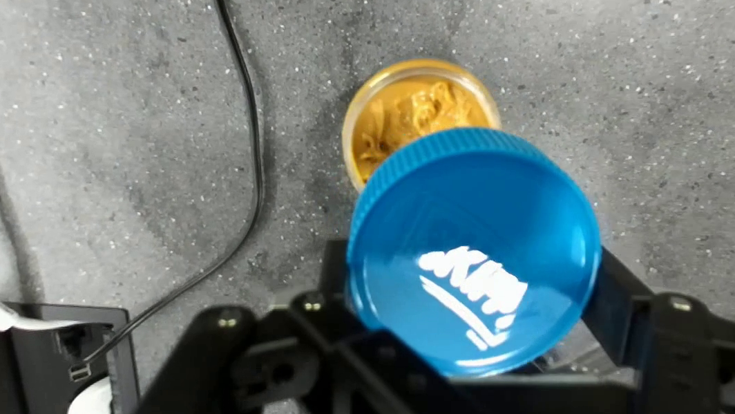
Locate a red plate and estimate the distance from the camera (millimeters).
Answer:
I can't find the red plate in this picture.
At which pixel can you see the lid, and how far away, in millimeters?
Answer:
[472, 248], 148 mm
